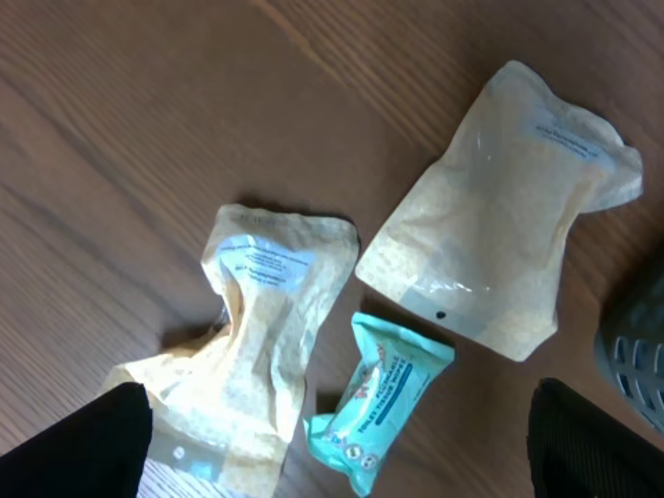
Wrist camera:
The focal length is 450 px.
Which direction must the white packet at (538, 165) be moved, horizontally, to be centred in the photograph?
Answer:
Left
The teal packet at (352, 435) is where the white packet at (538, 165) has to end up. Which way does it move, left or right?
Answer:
Left
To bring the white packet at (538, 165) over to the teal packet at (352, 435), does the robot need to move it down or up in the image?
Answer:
Down
